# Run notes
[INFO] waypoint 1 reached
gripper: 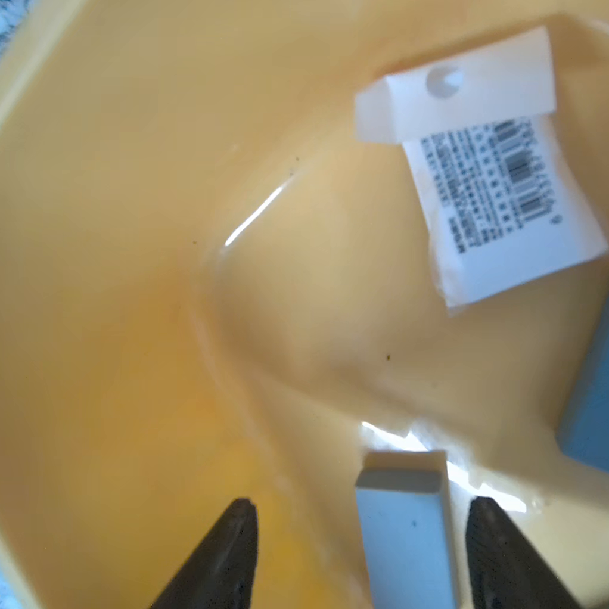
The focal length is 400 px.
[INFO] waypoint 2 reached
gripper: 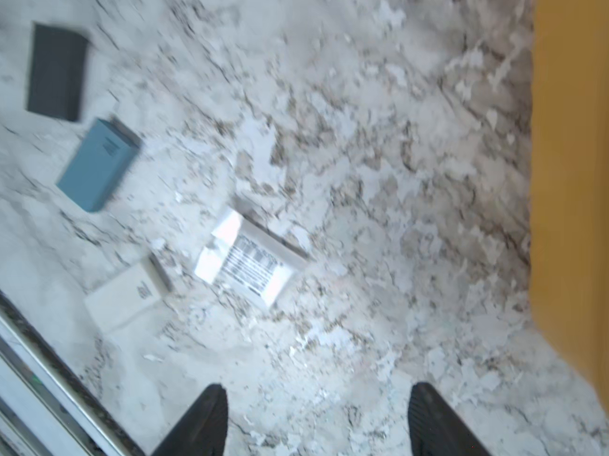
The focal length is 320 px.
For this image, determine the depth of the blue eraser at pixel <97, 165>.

17.3 cm

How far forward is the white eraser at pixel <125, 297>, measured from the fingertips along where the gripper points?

8.2 cm

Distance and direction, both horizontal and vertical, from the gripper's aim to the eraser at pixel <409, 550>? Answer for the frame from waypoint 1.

right 1.5 cm / down 2.1 cm

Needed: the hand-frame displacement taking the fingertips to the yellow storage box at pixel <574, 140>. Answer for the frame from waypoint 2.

right 10.1 cm / up 6.0 cm / forward 6.1 cm

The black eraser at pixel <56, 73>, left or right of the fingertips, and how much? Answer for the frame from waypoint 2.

left 13.8 cm

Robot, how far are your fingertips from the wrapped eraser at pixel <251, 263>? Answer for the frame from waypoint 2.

8.7 cm

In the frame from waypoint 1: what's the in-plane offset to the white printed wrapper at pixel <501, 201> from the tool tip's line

right 3.2 cm / up 6.6 cm

